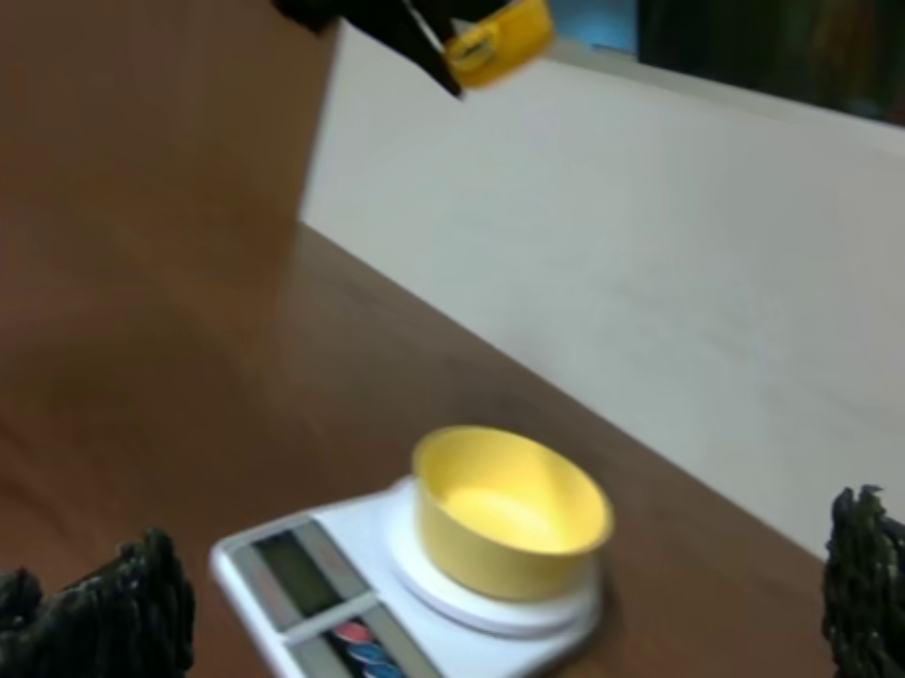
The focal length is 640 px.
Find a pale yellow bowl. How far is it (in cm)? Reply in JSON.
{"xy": [514, 507], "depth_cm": 42.0}
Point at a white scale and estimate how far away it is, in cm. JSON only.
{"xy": [382, 641], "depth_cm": 32.2}
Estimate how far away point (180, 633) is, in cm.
9.8
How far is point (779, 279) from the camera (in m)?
0.611
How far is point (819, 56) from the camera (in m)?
0.644
